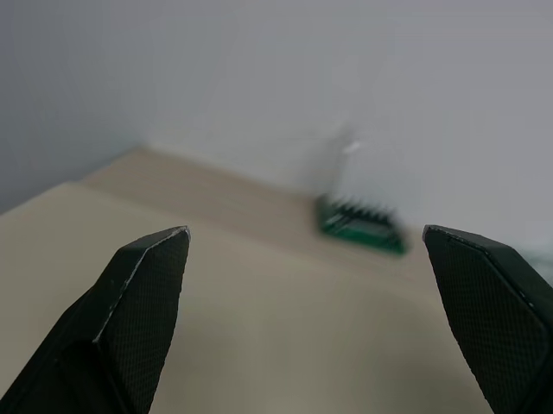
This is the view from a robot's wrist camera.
Q1. The surface at x=458, y=300 is how far from the camera?
A. 1.3 inches B. 5.2 inches C. 2.1 inches D. 3.3 inches
A1. D.

Q2. When you look at this picture and think about how far things are from the camera, which would you say is nearer, the surface at x=181, y=245 or the surface at x=494, y=339?
A. the surface at x=494, y=339 B. the surface at x=181, y=245
A2. A.

Q3. What is the distance between the camera and the surface at x=449, y=282?
A. 33.1 inches B. 3.5 inches C. 15.6 inches D. 7.3 inches
A3. B.

Q4. In this image, is the surface at x=486, y=271 over 4 inches away from the camera?
A. Yes B. No
A4. B.

Q5. Say the depth of the surface at x=479, y=358.
A. 14.5 inches B. 2.9 inches C. 5.0 inches D. 8.5 inches
A5. B.

Q6. Tell me how far it is between the surface at x=458, y=300 and the surface at x=486, y=271. Use inches.
A6. 0.6 inches

Q7. How much distance separates the camera from the surface at x=511, y=260?
A. 11.7 inches B. 2.8 inches C. 5.7 inches
A7. B.

Q8. What's the distance between the surface at x=449, y=282 and the surface at x=479, y=358 in inches?
A8. 0.8 inches

